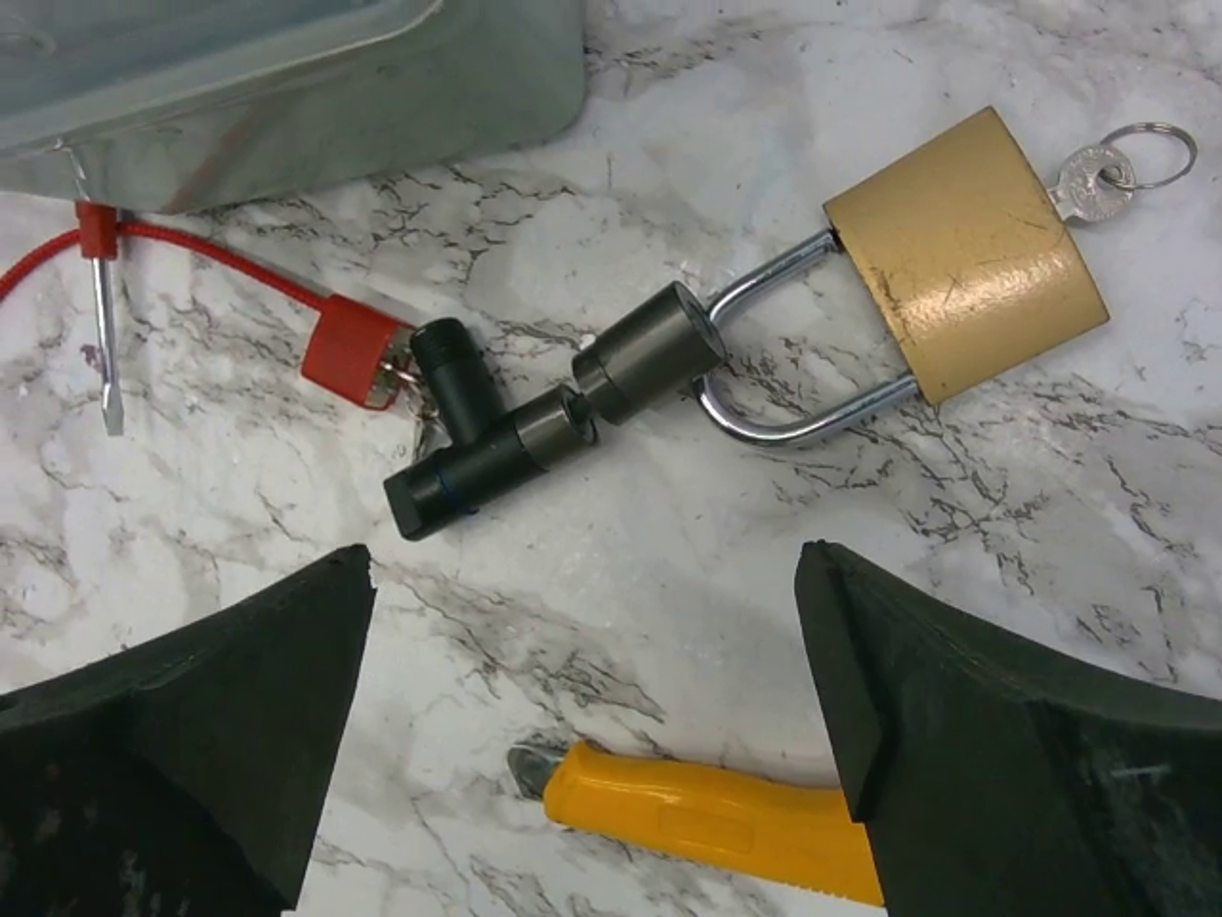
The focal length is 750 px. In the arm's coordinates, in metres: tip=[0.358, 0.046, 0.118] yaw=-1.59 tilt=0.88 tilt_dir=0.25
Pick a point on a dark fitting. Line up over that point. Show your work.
Dark fitting: at (556, 409)
Where the gripper would land: (697, 512)
Gap right in the picture ~ -0.040 m
Gap up in the picture ~ 0.033 m
Picture right, in the arm's axes = (cos(yaw), sin(yaw)) = (cos(-1.59), sin(-1.59)) = (-0.019, -1.000)
Picture up, in the arm's axes = (-sin(yaw), cos(yaw)) = (1.000, -0.019)
Move = gap right * picture right + gap up * picture up = -0.040 * (-0.019, -1.000) + 0.033 * (1.000, -0.019) = (0.034, 0.039) m
Goal = tip + move = (0.358, 0.046) + (0.034, 0.039) = (0.392, 0.085) m
Distance to move = sqrt(0.034**2 + 0.039**2) = 0.052 m
Lined up before moving (within 0.02 m)? 0.052 >= 0.02, so no
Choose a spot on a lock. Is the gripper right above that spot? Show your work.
Lock: at (965, 251)
Where the gripper would land: (697, 512)
Gap right in the picture ~ 0.080 m
Gap up in the picture ~ 0.074 m
Picture right, in the arm's axes = (cos(yaw), sin(yaw)) = (cos(-1.59), sin(-1.59)) = (-0.019, -1.000)
Picture up, in the arm's axes = (-sin(yaw), cos(yaw)) = (1.000, -0.019)
Move = gap right * picture right + gap up * picture up = 0.080 * (-0.019, -1.000) + 0.074 * (1.000, -0.019) = (0.072, -0.081) m
Goal = tip + move = (0.358, 0.046) + (0.072, -0.081) = (0.430, -0.035) m
Distance to move = sqrt(0.072**2 + (-0.081)**2) = 0.108 m
Lined up (within 0.02 m)? 0.108 >= 0.02, so no
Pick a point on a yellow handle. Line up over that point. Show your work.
Yellow handle: at (707, 820)
Where the gripper would land: (697, 512)
Gap right in the picture ~ 0.005 m
Gap up in the picture ~ -0.097 m
Picture right, in the arm's axes = (cos(yaw), sin(yaw)) = (cos(-1.59), sin(-1.59)) = (-0.019, -1.000)
Picture up, in the arm's axes = (-sin(yaw), cos(yaw)) = (1.000, -0.019)
Move = gap right * picture right + gap up * picture up = 0.005 * (-0.019, -1.000) + (-0.097) * (1.000, -0.019) = (-0.097, -0.003) m
Goal = tip + move = (0.358, 0.046) + (-0.097, -0.003) = (0.261, 0.043) m
Distance to move = sqrt((-0.097)**2 + (-0.003)**2) = 0.097 m
Lined up before moving (within 0.02 m)? 0.097 >= 0.02, so no
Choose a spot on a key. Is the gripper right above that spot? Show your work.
Key: at (1093, 178)
Where the gripper would land: (697, 512)
Gap right in the picture ~ 0.112 m
Gap up in the picture ~ 0.093 m
Picture right, in the arm's axes = (cos(yaw), sin(yaw)) = (cos(-1.59), sin(-1.59)) = (-0.019, -1.000)
Picture up, in the arm's axes = (-sin(yaw), cos(yaw)) = (1.000, -0.019)
Move = gap right * picture right + gap up * picture up = 0.112 * (-0.019, -1.000) + 0.093 * (1.000, -0.019) = (0.091, -0.114) m
Goal = tip + move = (0.358, 0.046) + (0.091, -0.114) = (0.449, -0.068) m
Distance to move = sqrt(0.091**2 + (-0.114)**2) = 0.146 m
Lined up (within 0.02 m)? 0.146 >= 0.02, so no
